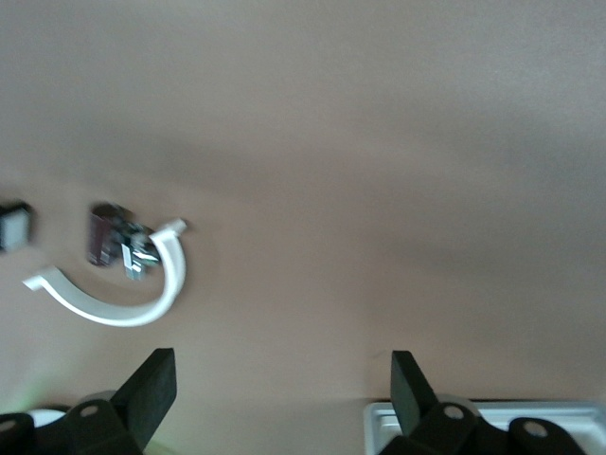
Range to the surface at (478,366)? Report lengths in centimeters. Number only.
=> 43
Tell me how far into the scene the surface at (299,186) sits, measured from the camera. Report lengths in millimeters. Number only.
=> 342
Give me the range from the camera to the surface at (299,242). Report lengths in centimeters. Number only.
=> 37
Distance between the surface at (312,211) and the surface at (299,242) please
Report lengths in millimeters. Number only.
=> 36
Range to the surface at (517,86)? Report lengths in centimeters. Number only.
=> 29
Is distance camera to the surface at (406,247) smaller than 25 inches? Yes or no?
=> yes
